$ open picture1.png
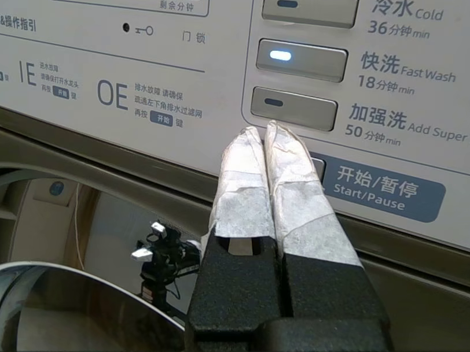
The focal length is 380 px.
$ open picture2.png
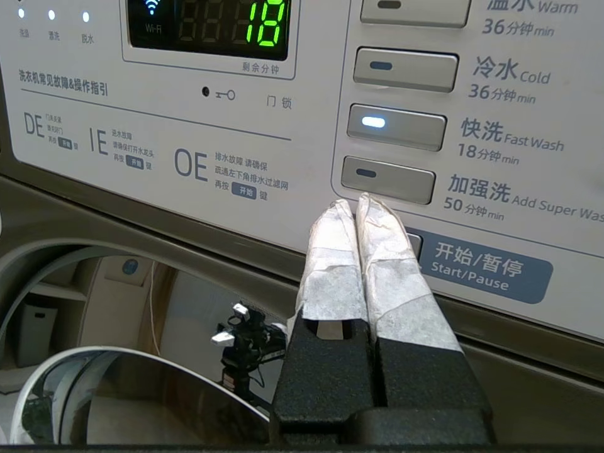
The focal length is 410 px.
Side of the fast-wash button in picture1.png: right.
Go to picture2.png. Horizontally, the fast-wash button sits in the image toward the right.
